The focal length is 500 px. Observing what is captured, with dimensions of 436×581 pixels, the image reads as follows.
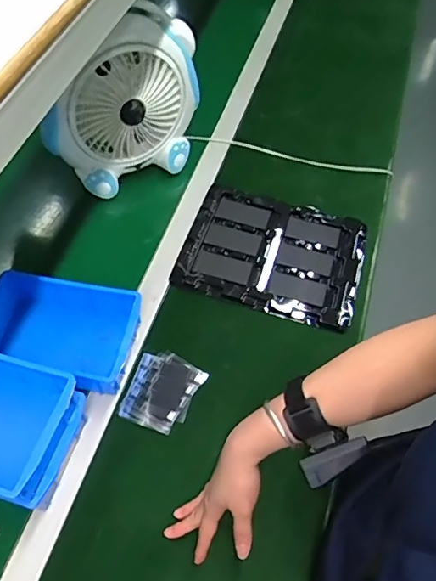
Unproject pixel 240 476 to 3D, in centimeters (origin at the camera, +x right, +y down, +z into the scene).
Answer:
(2.3, 18.9, 50.7)

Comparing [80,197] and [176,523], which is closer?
[176,523]

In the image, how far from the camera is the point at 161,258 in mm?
824

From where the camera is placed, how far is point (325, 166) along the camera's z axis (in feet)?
3.320

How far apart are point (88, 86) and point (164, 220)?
33.2 cm

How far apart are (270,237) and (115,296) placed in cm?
29.9

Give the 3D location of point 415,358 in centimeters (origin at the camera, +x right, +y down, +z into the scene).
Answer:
(17.4, 6.0, 43.8)

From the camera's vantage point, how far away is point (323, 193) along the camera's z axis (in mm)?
1082

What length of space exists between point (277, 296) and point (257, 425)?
31.3 cm

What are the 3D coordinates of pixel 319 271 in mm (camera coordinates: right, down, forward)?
(166, -31, 819)

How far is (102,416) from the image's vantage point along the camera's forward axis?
66.5 cm

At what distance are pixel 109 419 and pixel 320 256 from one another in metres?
0.425

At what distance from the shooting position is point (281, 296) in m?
0.785

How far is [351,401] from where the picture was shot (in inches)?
18.27

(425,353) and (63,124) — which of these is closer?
(425,353)

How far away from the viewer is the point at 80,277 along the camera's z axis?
1061 millimetres

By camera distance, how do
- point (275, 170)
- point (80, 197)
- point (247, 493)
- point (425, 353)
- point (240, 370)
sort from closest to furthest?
1. point (425, 353)
2. point (247, 493)
3. point (240, 370)
4. point (80, 197)
5. point (275, 170)

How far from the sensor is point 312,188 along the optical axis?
1.071 m

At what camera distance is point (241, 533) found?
52.0 cm

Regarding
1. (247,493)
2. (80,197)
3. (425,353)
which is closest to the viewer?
(425,353)

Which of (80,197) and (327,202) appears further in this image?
(327,202)

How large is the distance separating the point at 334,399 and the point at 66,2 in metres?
0.400

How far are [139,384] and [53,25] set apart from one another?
17.92 inches
